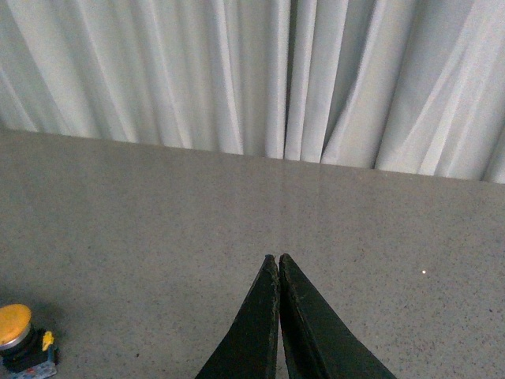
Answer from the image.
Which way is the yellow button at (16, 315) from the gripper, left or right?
left
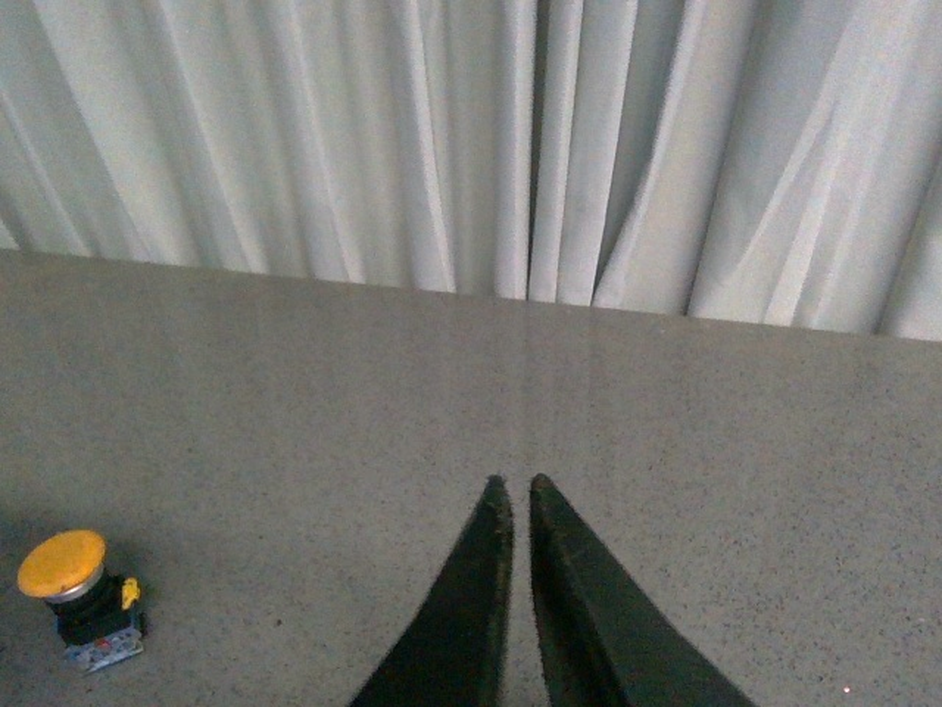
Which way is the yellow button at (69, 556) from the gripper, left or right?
left
